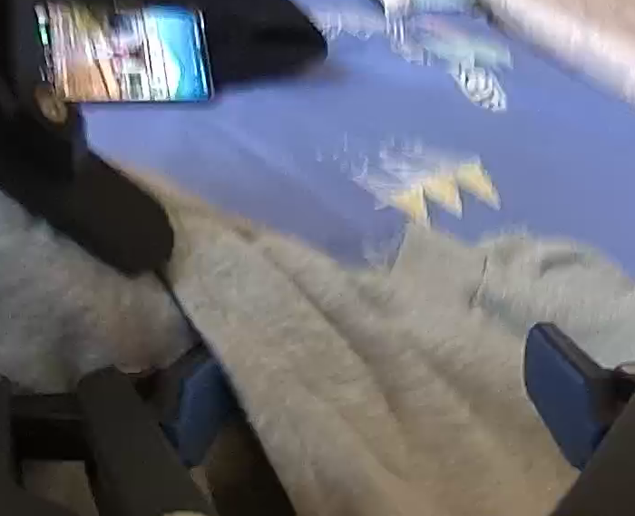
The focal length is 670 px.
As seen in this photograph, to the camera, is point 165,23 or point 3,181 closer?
point 3,181

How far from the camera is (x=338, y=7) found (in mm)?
836

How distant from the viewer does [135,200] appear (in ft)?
0.428

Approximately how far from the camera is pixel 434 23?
2.974 feet

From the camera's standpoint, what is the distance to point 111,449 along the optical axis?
0.244 ft

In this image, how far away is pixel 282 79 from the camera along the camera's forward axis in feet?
1.930

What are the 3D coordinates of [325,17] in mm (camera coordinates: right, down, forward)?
(6, -287, 776)

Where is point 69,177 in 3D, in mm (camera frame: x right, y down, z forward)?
(-49, -15, 127)

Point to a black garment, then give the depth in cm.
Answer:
(250,21), 55.6 cm

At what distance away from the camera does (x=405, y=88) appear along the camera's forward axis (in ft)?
2.148

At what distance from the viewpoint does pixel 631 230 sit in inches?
20.76

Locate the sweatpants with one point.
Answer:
[362,338]

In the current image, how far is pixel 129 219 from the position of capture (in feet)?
0.423

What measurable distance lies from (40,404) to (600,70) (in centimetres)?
95.4

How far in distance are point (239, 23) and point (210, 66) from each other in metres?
0.064

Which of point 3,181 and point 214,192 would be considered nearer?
point 3,181

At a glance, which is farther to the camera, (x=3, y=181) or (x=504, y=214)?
(x=504, y=214)

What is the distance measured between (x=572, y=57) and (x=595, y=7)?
0.262 metres

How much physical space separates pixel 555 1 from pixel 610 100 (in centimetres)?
24.0
